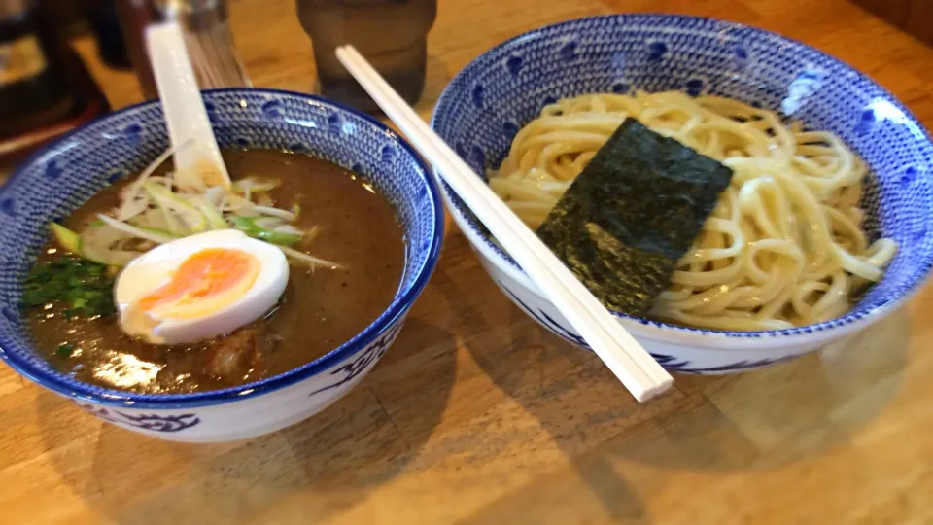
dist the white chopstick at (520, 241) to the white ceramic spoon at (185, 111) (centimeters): 15.3
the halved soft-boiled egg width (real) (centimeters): 3.7
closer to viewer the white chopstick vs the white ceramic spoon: white chopstick
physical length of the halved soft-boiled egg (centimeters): 6.2
